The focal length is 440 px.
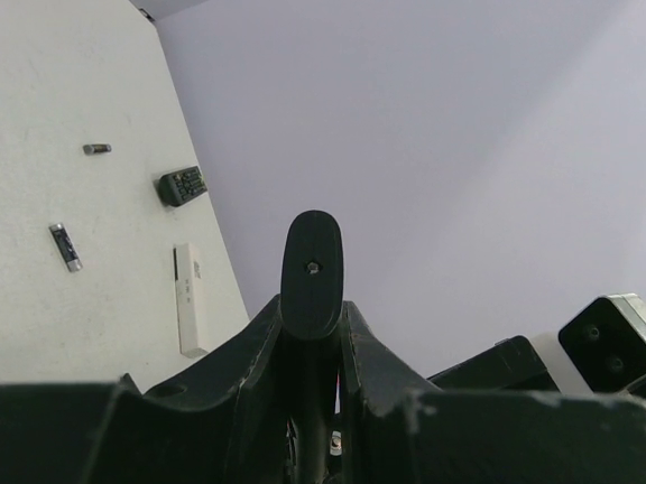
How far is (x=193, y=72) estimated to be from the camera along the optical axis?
862 mm

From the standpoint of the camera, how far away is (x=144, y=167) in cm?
59.4

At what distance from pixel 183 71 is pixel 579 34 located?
2.440ft

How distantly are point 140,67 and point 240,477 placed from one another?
2.457 ft

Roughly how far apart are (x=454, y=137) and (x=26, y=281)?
71.5 centimetres

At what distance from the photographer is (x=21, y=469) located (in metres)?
0.030

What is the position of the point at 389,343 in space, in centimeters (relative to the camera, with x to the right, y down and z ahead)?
(12.7, 19.3, 83.2)

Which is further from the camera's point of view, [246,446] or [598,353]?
[598,353]

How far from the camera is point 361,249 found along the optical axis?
2.739 ft

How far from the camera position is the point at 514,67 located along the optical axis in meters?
0.813

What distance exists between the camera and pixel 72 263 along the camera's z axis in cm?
38.0

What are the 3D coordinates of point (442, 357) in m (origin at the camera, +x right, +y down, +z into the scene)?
(0.227, 0.220, 0.825)

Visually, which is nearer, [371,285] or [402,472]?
[402,472]

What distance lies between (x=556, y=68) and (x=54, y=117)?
81.1 centimetres

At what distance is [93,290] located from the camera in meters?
0.404

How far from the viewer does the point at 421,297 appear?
2.717 ft

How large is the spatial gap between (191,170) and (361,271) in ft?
1.159

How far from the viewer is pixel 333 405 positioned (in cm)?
11.7

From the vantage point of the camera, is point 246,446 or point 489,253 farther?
point 489,253

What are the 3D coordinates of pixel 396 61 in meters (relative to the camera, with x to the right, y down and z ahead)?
(0.138, -0.338, 0.830)

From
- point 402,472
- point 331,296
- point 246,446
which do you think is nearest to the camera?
point 402,472

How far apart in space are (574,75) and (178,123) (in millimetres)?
723

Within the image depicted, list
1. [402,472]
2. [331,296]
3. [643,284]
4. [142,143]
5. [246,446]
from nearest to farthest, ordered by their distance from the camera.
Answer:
1. [402,472]
2. [246,446]
3. [331,296]
4. [142,143]
5. [643,284]
